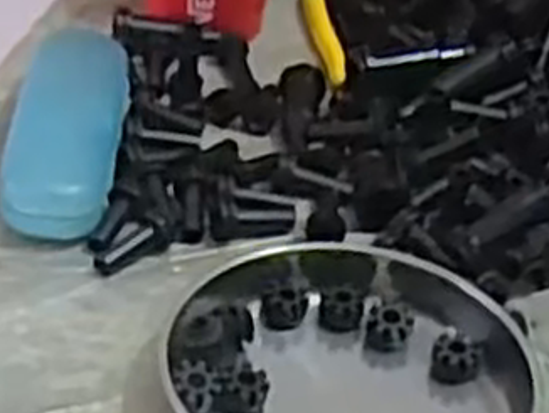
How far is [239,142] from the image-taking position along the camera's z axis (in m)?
0.66

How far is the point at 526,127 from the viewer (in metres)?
0.65

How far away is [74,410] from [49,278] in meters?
0.08

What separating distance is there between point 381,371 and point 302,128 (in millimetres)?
157

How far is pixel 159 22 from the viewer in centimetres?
72.7

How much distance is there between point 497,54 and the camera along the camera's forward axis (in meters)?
0.67

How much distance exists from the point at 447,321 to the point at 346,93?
0.618 ft

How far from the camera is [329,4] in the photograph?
793 millimetres

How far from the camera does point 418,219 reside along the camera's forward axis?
1.997 feet

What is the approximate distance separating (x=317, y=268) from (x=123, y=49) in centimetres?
17.8

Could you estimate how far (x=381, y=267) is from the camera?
23.48 inches

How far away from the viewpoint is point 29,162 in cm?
58.2

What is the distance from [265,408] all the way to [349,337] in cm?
6.0

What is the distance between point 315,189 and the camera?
63.3 cm

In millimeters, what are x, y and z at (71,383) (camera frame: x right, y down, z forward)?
(-79, 69, 508)

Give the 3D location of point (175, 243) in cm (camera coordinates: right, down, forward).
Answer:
(-4.5, 1.7, 59.0)

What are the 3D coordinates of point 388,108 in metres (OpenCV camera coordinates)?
(0.058, -0.050, 0.671)

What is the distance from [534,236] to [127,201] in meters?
0.18
